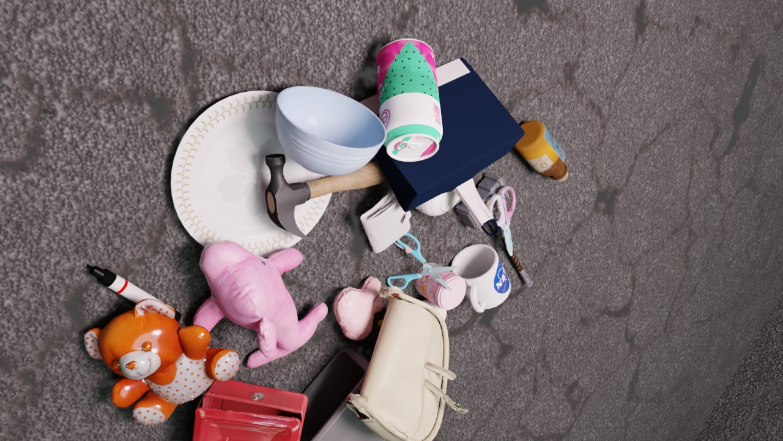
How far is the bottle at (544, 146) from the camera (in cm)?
110.2
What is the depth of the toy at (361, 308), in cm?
96.3
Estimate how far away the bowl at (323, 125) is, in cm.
75.4
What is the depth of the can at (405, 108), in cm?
81.4
